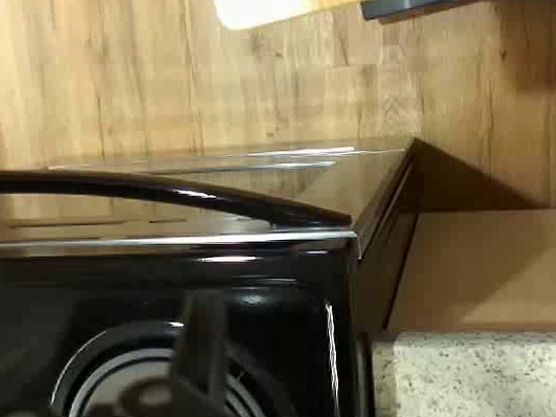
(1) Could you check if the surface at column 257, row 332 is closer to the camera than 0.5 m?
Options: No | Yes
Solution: No
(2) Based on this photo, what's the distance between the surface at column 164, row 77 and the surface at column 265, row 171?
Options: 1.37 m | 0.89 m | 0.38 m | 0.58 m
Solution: 0.38 m
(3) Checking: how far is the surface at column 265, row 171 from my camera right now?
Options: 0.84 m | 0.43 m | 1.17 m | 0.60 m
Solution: 1.17 m
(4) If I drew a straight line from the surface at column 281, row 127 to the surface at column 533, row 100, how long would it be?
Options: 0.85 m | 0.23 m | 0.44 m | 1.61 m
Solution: 0.44 m
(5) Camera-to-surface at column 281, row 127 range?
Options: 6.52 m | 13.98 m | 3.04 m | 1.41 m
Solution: 1.41 m
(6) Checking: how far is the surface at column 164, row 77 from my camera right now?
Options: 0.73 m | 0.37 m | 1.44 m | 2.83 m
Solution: 1.44 m
